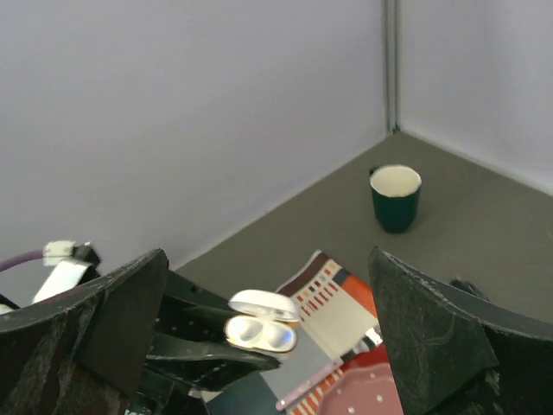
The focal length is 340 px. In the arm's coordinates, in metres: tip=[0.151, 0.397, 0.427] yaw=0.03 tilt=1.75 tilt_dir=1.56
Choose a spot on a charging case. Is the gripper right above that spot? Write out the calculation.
Charging case: pixel (262, 328)
Where the gripper would land: below the picture
Offset right in the picture ≈ -0.029 m
Offset up in the picture ≈ 0.032 m
Picture right, in the arm's axes = (cos(yaw), sin(yaw)) = (cos(0.03), sin(0.03)) = (1.000, 0.030)
Picture up, in the arm's axes = (-sin(yaw), cos(yaw)) = (-0.030, 1.000)
Move = offset right × picture right + offset up × picture up = -0.029 × (1.000, 0.030) + 0.032 × (-0.030, 1.000) = (-0.030, 0.031) m
New position = tip + move = (0.151, 0.397) + (-0.030, 0.031) = (0.121, 0.428) m
Length of the move = √((-0.030)² + 0.031²) = 0.043 m
Lined up (within 0.02 m)? 0.043 ≥ 0.02, so no
